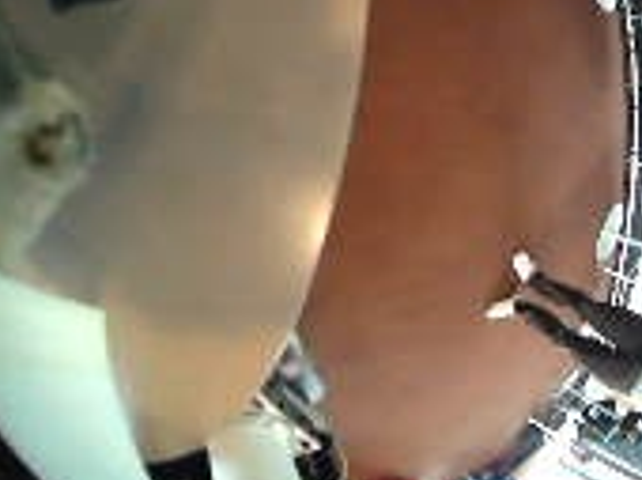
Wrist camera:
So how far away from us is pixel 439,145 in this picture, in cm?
94.4 cm
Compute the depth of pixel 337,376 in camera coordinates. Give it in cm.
134.8 cm
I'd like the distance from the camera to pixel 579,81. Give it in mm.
985 mm
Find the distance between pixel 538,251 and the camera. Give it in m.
1.441 m
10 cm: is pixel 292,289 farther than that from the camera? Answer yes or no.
yes
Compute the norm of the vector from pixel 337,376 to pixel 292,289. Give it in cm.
132.1 cm
